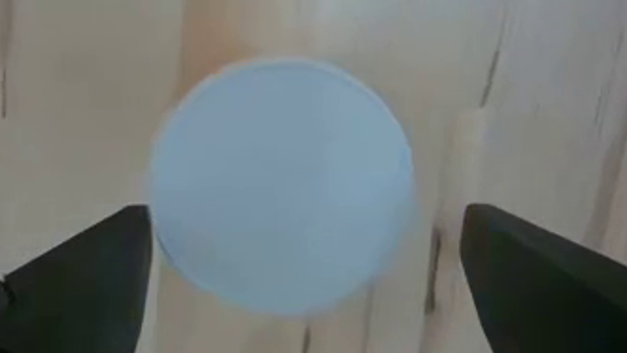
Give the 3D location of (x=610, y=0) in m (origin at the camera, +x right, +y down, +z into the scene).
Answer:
(0.082, -0.049, 0.176)

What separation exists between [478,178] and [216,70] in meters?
0.081

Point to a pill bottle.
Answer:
[282, 185]

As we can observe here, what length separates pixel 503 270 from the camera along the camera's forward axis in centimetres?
9.5

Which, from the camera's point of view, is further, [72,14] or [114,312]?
[72,14]

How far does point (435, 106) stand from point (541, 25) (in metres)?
0.037

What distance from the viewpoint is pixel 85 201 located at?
0.162m

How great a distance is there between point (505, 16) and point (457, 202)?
5.4cm

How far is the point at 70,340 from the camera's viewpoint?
0.233 ft

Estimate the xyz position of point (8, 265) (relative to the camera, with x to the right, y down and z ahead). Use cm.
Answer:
(-8.4, 2.5, 16.2)

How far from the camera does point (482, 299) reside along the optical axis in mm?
103

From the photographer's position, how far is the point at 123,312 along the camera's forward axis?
8.9 centimetres

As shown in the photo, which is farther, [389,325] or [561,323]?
[389,325]

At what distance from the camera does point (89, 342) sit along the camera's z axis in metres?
0.077

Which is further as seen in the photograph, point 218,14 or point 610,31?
point 610,31

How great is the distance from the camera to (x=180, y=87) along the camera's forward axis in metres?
0.159

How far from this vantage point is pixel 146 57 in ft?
0.508
